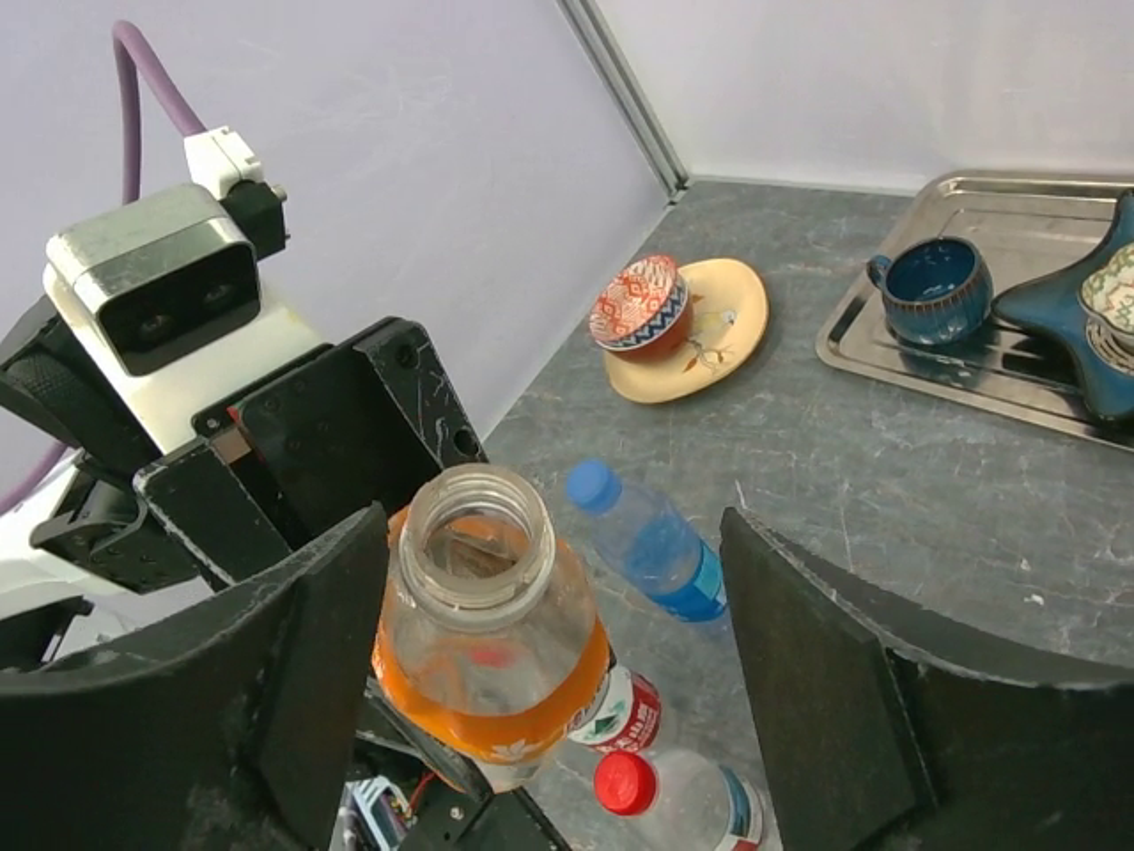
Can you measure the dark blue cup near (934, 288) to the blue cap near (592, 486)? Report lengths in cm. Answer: Just about 39.1 centimeters.
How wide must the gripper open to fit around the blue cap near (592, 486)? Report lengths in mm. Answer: It's about 35 millimeters across.
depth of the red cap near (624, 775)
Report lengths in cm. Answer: About 37.3 centimeters.
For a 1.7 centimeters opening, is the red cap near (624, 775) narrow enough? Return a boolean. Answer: False
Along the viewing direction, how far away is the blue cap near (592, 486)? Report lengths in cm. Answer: 44.1 centimeters.
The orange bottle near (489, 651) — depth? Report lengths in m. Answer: Estimated at 0.143 meters.
